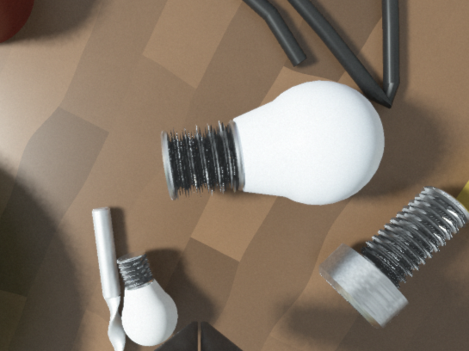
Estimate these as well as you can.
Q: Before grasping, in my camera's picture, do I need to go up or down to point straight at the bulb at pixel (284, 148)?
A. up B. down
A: A.
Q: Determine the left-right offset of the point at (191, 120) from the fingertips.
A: left by 0.3 cm
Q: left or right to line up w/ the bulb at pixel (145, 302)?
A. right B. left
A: B.
